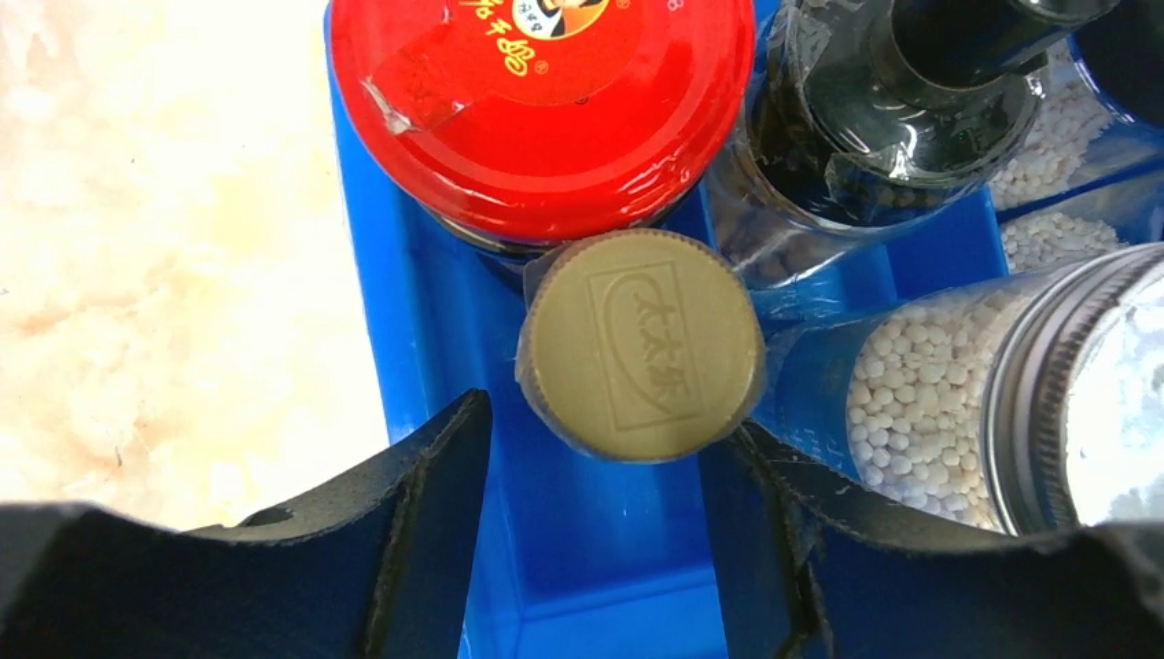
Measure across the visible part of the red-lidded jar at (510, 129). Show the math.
Physical span ≈ 5.7 cm
Opposite edges: (356, 129), (729, 129)
Span in the image = 729 − 356 = 373 px
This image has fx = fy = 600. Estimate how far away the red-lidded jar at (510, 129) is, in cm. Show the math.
Distance from the camera = focal length × physical span / span in the image = 600 × 5.7 / 373 = 9.2 cm
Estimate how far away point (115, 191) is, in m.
0.225
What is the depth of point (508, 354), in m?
0.222
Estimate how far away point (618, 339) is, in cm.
7.1
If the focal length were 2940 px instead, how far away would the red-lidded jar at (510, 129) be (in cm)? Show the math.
Distance from the camera = focal length × physical span / span in the image = 2940 × 5.7 / 373 = 44.9 cm
